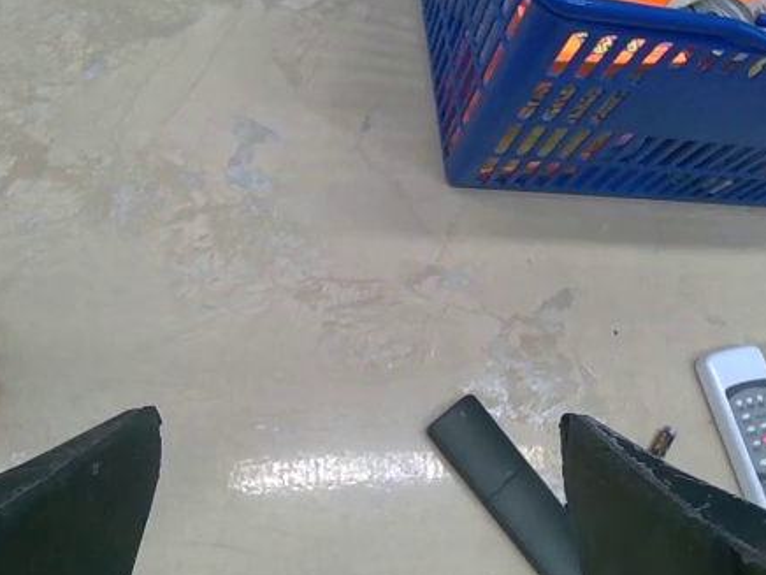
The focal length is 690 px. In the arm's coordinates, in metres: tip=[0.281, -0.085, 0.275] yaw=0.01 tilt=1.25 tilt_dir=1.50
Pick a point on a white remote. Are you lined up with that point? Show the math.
White remote: pixel (749, 408)
Spot straight below the gripper: (263, 531)
Gap right in the image ≈ 0.329 m
Gap up in the image ≈ 0.087 m
Image right, in the arm's axes = (cos(yaw), sin(yaw)) = (cos(0.01), sin(0.01)) = (1.000, 0.010)
Image up, in the arm's axes = (-sin(yaw), cos(yaw)) = (-0.010, 1.000)
Move = gap right * image right + gap up * image up = 0.329 * (1.000, 0.010) + 0.087 * (-0.010, 1.000) = (0.328, 0.090) m
Target = tip + move = (0.281, -0.085) + (0.328, 0.090) = (0.609, 0.005) m
Length of the move = sqrt(0.328^2 + 0.090^2) = 0.340 m
Lined up (within 0.02 m)? 0.340 >= 0.02, so no
